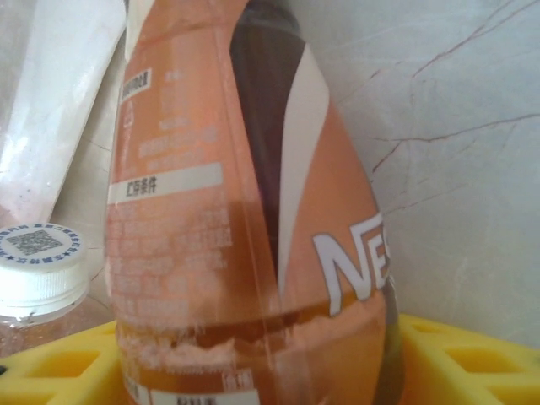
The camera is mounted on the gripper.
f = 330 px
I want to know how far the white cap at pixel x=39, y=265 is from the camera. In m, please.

0.099 m

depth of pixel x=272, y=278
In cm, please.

5.3 cm

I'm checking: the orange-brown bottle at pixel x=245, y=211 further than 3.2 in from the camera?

Nope

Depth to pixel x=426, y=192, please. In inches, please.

3.1 in

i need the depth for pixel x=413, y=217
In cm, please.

8.1 cm

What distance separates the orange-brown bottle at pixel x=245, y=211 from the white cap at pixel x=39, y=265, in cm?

8.1 cm

